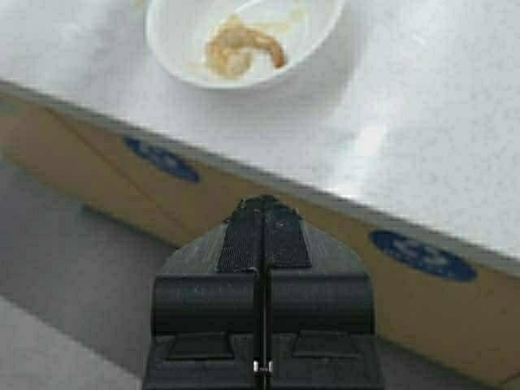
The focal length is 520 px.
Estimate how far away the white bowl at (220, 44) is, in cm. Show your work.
Actual size ≈ 12.4 cm
Edge pixels: (148, 44), (322, 44)
Size in the image = 322 - 148 = 174 px
Depth = focal length * actual size / size in the image = 520 * 12.4 / 174 = 37.1 cm
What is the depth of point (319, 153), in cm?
36.5
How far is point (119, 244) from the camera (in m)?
1.278
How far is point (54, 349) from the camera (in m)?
1.198
